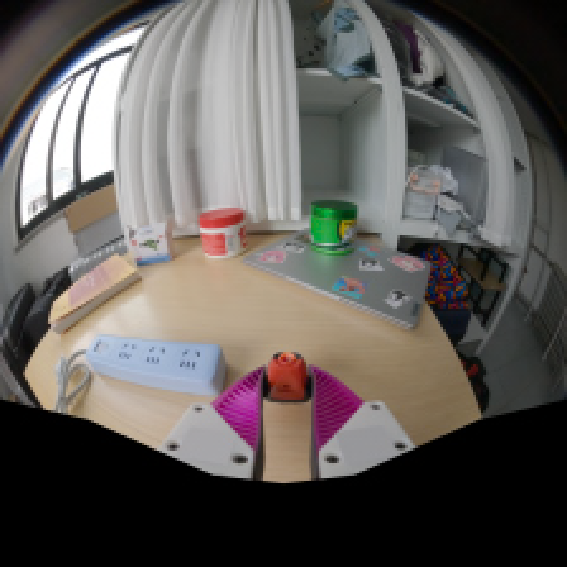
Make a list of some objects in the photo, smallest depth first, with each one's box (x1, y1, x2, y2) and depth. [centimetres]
1. light blue power strip: [86, 334, 225, 395], 18.1 cm
2. gray laptop: [243, 230, 430, 329], 31.5 cm
3. green container: [311, 200, 357, 248], 37.5 cm
4. white jar with red lid: [200, 208, 246, 258], 41.2 cm
5. small white box: [129, 220, 172, 266], 43.3 cm
6. colorful patterned bag: [420, 246, 468, 309], 62.8 cm

